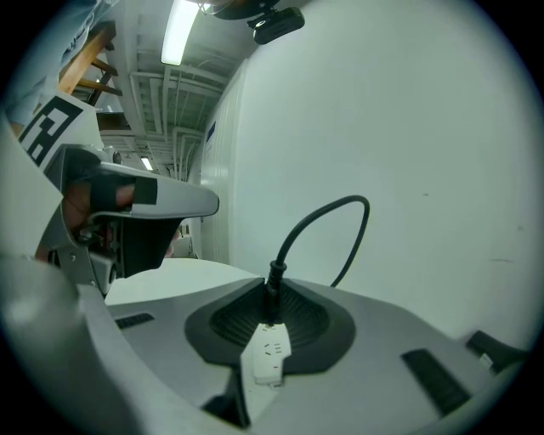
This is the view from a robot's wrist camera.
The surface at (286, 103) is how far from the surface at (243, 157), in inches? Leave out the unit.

14.2

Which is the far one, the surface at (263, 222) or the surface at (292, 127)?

surface at (263, 222)

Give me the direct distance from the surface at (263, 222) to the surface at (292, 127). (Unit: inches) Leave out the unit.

13.5

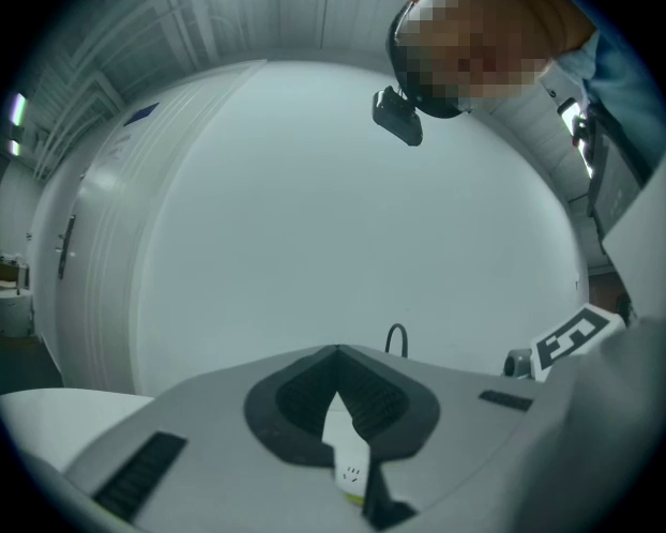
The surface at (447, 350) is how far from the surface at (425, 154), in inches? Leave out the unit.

22.5

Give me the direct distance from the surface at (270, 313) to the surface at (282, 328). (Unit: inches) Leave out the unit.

1.5

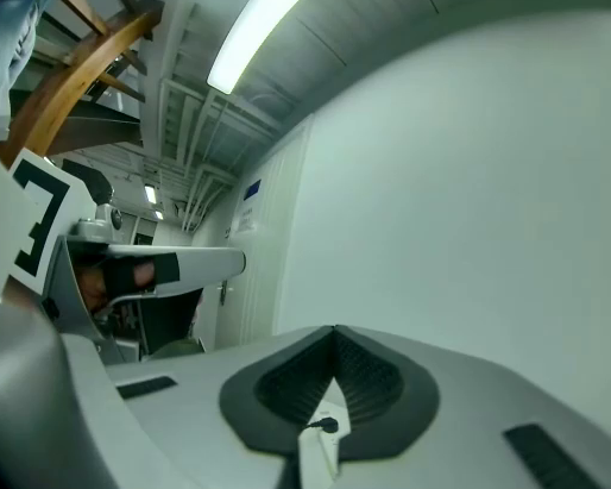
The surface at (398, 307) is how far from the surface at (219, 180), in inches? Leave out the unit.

85.4

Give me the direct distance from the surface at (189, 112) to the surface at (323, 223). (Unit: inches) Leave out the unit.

58.2

